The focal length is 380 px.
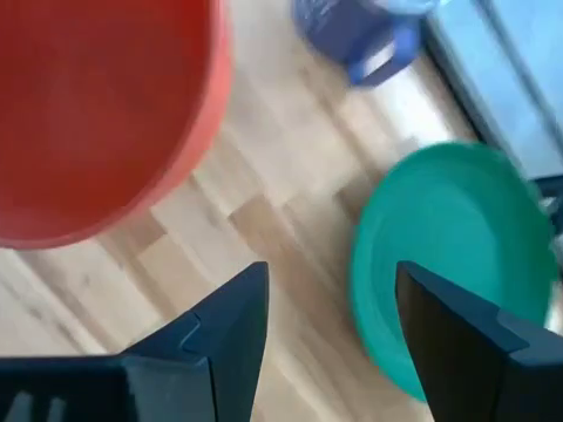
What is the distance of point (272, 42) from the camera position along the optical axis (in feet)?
1.170

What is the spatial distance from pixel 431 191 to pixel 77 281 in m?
0.334

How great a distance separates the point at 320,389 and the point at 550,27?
1942 millimetres

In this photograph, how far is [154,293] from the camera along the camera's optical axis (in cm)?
31.0

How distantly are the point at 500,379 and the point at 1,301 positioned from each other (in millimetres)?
322

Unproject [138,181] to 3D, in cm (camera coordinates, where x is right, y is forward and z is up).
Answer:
(-6.0, 16.3, 1.3)

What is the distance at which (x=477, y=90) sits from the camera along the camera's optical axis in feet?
1.362

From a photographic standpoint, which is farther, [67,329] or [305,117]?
[305,117]

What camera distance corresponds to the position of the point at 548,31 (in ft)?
5.220

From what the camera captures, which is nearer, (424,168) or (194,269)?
(194,269)

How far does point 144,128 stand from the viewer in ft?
0.556

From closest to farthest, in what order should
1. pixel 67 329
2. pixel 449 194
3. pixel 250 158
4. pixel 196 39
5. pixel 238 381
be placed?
pixel 238 381
pixel 196 39
pixel 67 329
pixel 250 158
pixel 449 194

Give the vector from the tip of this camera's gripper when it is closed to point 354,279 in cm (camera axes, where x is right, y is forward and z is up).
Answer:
(5.0, 22.7, -4.2)

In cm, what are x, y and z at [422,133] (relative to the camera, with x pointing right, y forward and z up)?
(15.2, 40.2, 8.4)

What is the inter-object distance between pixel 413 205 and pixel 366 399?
19.6 cm

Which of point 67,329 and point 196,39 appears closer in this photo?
point 196,39

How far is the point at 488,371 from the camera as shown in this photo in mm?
62

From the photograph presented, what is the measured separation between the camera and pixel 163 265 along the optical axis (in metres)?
0.313

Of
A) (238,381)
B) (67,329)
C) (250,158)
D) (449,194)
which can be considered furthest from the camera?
(449,194)

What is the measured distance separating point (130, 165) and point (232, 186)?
0.170 meters

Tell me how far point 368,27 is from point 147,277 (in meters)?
0.269

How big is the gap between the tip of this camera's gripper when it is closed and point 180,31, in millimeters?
124

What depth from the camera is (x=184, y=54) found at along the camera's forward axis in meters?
0.163

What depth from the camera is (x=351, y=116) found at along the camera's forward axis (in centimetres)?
37.7

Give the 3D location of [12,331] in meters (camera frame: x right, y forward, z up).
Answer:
(-0.192, 0.279, -0.086)

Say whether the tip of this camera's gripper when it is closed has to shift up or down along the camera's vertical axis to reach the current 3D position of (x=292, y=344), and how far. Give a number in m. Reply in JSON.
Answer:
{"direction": "down", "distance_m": 0.101}

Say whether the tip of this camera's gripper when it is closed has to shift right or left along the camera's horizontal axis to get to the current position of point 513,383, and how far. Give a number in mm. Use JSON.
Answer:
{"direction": "right", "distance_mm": 19}
